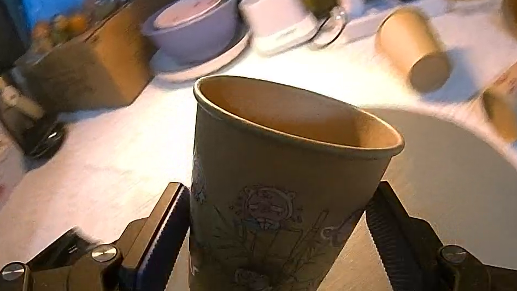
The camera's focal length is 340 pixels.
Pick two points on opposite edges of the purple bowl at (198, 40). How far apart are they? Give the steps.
True size ≈ 13.9 cm
Edge pixels: (153, 43), (237, 19)
Size in pixels = √((237 - 153)² + (43 - 19)²) = 87 px
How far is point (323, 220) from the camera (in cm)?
9.0
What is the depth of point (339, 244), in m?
0.101
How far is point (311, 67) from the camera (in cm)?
45.1
